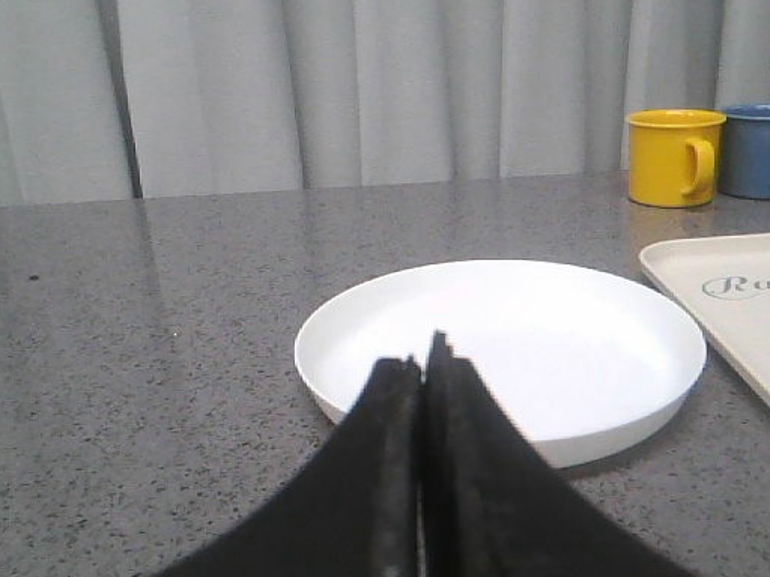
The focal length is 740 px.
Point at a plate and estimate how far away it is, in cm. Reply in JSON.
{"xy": [584, 353], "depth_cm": 36.5}
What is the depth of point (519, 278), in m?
0.434
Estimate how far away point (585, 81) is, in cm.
71.2
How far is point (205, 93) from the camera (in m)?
0.689
